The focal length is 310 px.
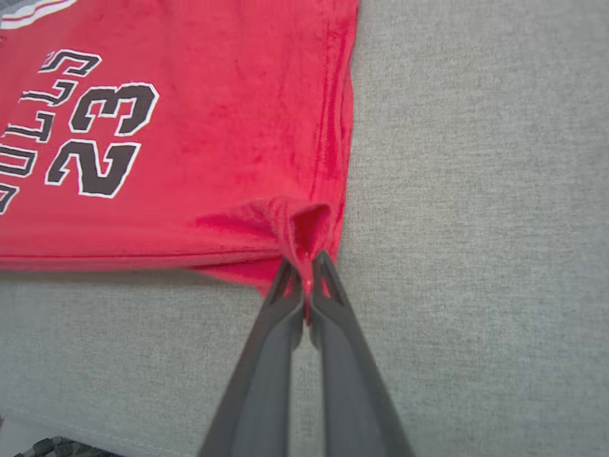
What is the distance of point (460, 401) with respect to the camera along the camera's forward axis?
0.440 feet

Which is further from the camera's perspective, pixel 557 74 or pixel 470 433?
pixel 557 74

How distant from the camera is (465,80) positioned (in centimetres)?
17.0

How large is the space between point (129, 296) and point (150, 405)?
6.4 centimetres

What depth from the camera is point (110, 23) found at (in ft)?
0.84

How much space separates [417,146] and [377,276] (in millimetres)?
72

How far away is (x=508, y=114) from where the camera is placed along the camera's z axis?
0.521 ft

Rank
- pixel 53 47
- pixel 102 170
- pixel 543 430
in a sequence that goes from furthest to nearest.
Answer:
pixel 53 47 → pixel 102 170 → pixel 543 430

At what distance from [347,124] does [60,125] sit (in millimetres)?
221

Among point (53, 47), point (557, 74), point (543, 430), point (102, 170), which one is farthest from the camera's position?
point (53, 47)

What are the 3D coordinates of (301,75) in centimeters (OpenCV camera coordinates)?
(-0.2, -9.5, 19.3)

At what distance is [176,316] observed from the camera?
17.5 cm

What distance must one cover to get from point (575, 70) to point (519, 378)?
155mm

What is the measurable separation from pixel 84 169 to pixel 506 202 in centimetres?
25.9

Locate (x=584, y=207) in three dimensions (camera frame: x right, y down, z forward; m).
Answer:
(0.125, -0.009, 0.139)

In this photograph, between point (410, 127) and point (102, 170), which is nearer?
point (410, 127)

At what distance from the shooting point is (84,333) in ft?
0.62

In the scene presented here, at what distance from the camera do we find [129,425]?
0.17 m

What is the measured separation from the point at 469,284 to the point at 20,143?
1.087 ft

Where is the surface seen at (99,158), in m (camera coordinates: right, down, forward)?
(-0.143, -0.049, 0.210)

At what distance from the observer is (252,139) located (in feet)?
0.61

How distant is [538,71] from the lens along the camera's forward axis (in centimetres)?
16.2

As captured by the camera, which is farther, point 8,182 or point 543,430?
point 8,182
